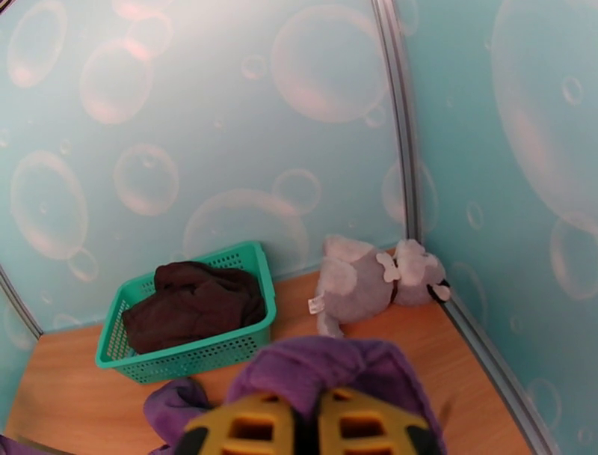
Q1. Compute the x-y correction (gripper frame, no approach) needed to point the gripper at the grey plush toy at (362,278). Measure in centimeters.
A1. Right by 8.5 cm and down by 20.0 cm.

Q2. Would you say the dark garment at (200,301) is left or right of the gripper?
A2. Left.

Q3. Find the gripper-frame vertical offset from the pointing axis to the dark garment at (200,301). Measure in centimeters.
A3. Down by 23.6 cm.

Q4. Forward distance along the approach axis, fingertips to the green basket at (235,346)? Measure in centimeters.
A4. 27.5 cm.

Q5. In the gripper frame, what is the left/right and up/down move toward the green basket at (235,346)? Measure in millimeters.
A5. Left by 113 mm and down by 282 mm.

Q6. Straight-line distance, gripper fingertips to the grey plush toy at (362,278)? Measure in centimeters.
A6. 41.1 cm.

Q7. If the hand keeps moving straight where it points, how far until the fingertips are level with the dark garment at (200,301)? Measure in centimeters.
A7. 33.1 cm.

